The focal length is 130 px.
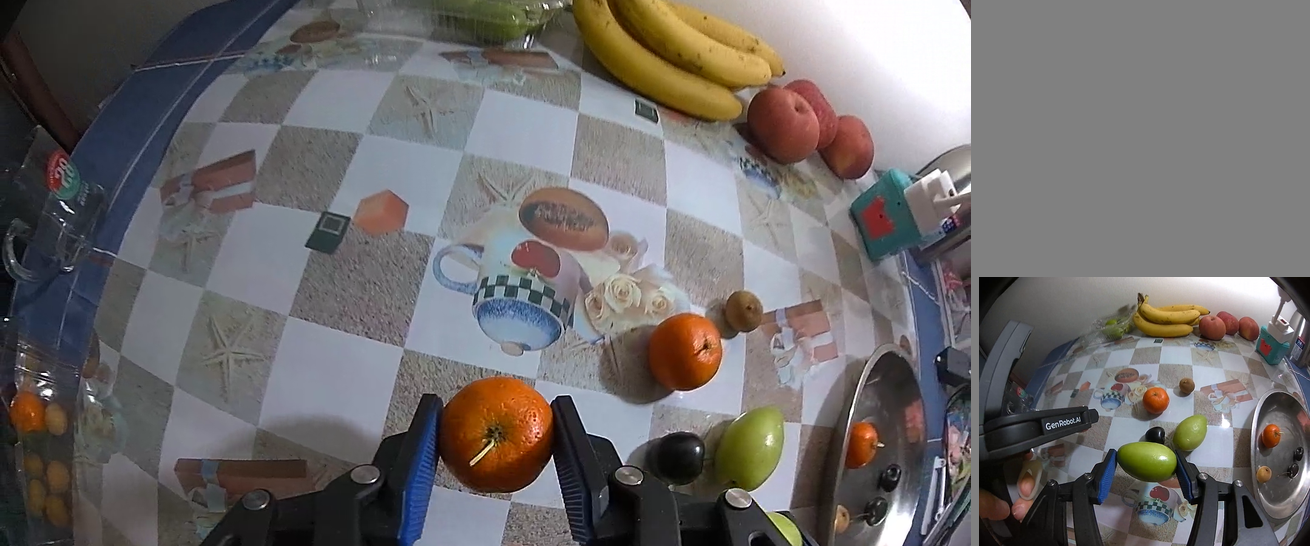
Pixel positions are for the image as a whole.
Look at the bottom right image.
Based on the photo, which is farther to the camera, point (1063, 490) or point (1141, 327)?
point (1141, 327)

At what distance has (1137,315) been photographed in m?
0.285

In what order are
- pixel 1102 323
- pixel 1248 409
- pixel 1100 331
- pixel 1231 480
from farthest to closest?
pixel 1102 323 > pixel 1100 331 > pixel 1248 409 > pixel 1231 480

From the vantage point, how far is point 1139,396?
0.223 m

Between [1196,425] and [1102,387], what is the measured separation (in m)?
0.198

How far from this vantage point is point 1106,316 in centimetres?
37.4

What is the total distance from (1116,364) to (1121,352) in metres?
0.046

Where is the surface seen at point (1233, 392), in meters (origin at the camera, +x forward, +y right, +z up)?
(0.184, 0.159, 0.036)

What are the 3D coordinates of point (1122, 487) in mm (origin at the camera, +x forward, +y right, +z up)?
(156, -32, -109)

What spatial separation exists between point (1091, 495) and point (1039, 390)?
468 millimetres

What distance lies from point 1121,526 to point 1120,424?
0.549 ft

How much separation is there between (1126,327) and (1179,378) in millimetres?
243

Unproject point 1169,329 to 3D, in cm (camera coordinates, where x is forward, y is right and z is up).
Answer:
(26.9, 6.4, 20.8)

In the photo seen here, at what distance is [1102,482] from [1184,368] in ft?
0.751

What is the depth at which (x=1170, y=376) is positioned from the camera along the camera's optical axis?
228mm

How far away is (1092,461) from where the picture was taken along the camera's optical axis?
0.609ft

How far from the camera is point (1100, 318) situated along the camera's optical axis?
380 mm

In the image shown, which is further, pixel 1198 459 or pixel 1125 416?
pixel 1125 416

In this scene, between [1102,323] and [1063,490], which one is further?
[1102,323]

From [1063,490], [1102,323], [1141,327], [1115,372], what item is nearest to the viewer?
[1063,490]

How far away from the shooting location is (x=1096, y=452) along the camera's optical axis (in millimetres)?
192

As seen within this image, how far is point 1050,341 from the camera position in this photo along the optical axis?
0.475m

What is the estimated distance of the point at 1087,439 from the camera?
207 mm
